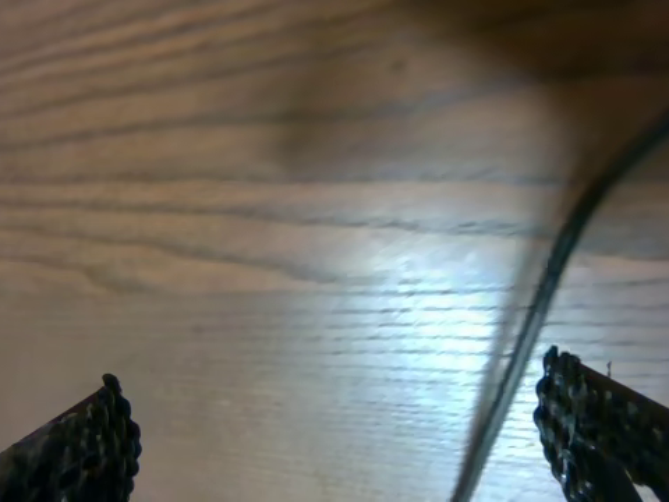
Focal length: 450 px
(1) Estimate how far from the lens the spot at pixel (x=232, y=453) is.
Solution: Roughly 20 cm.
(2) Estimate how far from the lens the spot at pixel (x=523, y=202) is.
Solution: Roughly 12 cm.
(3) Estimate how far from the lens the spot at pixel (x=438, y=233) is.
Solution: Roughly 13 cm.
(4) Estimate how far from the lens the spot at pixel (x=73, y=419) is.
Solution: Roughly 8 cm.
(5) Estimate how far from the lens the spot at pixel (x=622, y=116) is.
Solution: Roughly 11 cm.
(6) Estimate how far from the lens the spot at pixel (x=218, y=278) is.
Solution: Roughly 16 cm.
